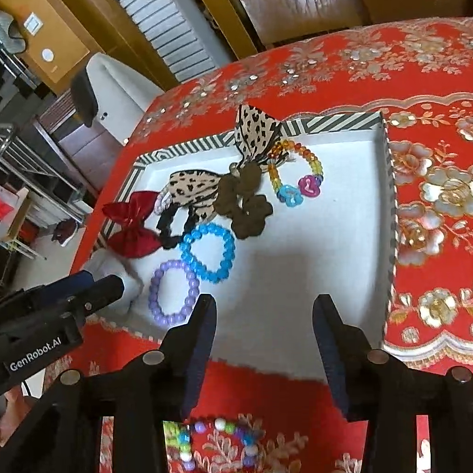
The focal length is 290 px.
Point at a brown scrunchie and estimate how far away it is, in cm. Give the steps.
Pixel: (247, 217)
Opposite edges: (215, 210), (264, 195)
Apparent size = √((264 − 215)² + (210 − 195)²) = 51 px
True size ≈ 4.9 cm
Depth = focal length × true size / apparent size = 290 × 4.9 / 51 = 27.9 cm
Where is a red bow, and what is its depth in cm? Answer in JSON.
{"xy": [134, 240], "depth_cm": 30.8}
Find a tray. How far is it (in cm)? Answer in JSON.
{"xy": [335, 245], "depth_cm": 22.5}
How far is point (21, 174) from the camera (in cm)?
151.7
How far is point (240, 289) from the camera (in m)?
0.241
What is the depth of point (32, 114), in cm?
224.7
